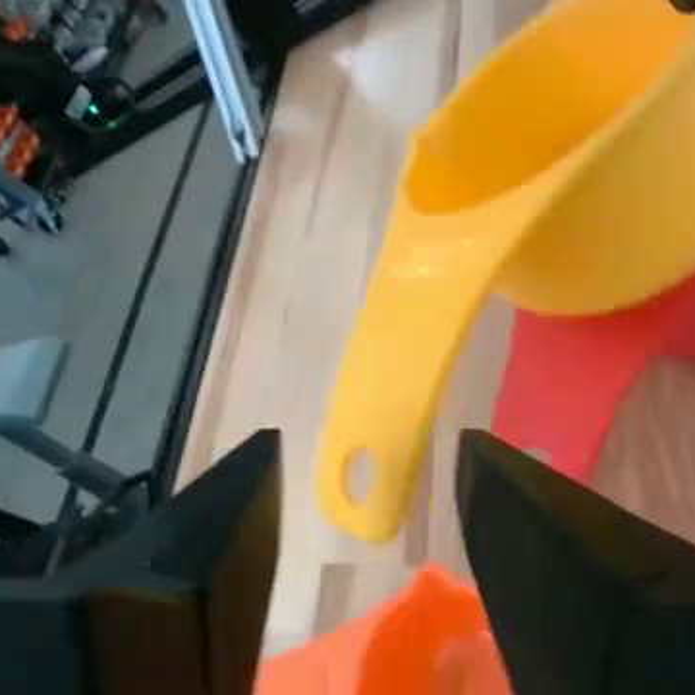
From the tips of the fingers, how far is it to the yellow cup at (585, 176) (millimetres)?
about 65 millimetres
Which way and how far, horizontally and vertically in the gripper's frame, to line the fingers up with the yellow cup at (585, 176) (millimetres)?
right 39 millimetres, then up 46 millimetres
